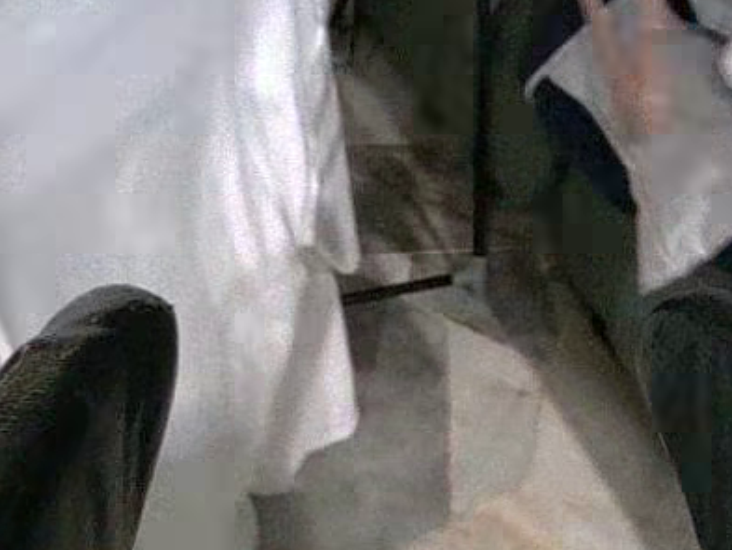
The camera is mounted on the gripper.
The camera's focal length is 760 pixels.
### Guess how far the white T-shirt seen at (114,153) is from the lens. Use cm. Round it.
I'd estimate 34 cm.

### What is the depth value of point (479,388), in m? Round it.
Maybe 1.02 m.

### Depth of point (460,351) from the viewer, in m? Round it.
1.06 m.

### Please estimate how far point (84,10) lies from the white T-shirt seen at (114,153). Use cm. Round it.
Around 7 cm.

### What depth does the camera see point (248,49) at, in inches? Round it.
Maybe 19 in.

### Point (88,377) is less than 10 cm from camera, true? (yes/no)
yes

